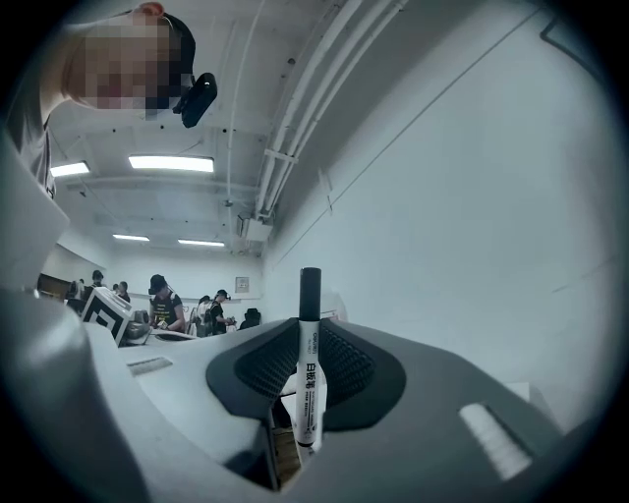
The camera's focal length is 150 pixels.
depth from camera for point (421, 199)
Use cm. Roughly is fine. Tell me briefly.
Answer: From the viewpoint of this photo, point (421, 199) is 64 cm away.
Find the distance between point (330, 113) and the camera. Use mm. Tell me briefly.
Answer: Point (330, 113) sits 1455 mm from the camera.
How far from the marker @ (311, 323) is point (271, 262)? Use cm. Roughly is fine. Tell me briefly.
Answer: Between point (271, 262) and the marker @ (311, 323), the distance is 346 cm.
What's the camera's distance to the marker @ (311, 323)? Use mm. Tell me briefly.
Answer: Looking through the camera, the marker @ (311, 323) is about 104 mm away.
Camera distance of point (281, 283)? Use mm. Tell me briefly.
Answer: Point (281, 283) lies at roughly 2703 mm from the camera.
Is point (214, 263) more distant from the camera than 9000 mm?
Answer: no
